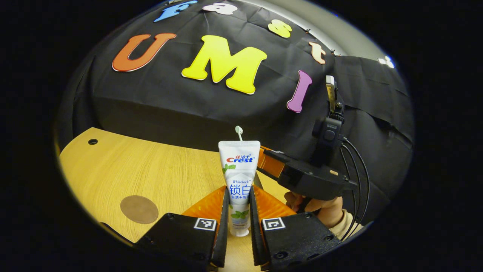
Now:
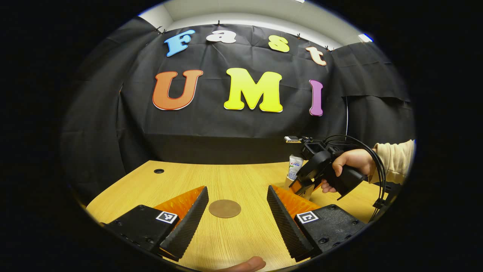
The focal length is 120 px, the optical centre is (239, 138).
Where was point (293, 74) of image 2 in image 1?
[281, 59]
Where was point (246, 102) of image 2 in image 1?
[210, 73]
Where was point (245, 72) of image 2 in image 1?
[224, 41]
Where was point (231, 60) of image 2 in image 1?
[215, 28]
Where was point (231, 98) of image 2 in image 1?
[193, 64]
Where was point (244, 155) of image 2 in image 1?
[190, 138]
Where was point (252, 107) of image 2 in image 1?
[216, 80]
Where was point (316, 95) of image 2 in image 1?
[300, 89]
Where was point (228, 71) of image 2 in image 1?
[204, 37]
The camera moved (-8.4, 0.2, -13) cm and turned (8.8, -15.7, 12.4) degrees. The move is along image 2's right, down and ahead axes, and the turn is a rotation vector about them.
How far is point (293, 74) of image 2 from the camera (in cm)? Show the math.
Match in image 1: (281, 59)
Lens distortion: too large to triangulate
Depth by eye ≈ 64.2 cm
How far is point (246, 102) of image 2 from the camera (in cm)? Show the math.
Match in image 1: (210, 73)
Lens distortion: too large to triangulate
Depth by eye ≈ 62.1 cm
